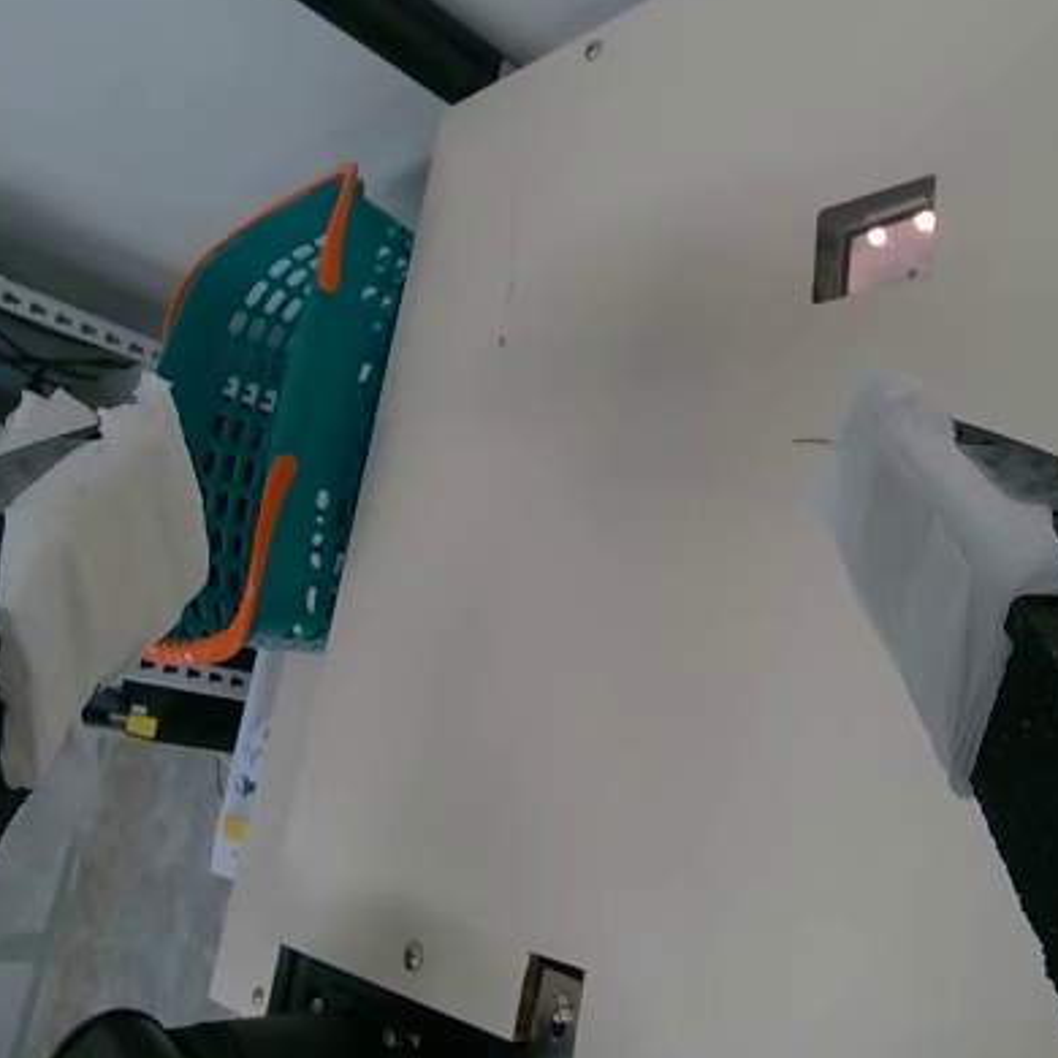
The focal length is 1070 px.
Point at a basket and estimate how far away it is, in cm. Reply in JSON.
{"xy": [294, 259], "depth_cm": 93.9}
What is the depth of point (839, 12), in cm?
54.5
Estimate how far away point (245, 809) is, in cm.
124.0
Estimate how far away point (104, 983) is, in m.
2.300
